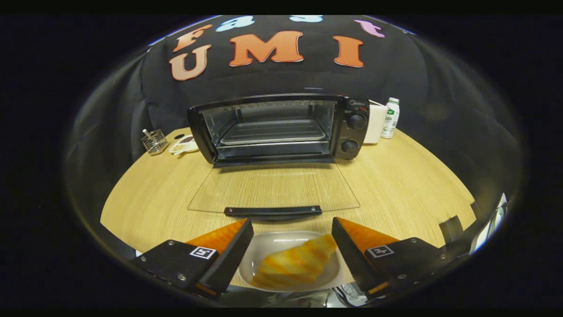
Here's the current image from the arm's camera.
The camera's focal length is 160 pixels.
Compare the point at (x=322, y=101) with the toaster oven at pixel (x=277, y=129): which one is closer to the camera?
the point at (x=322, y=101)
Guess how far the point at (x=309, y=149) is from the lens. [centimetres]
36.3 cm
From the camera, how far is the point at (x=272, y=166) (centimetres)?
38.2 cm
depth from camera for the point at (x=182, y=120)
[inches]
38.6 in
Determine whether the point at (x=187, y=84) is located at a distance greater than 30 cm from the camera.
yep
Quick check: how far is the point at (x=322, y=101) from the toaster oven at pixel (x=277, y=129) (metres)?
0.177 m
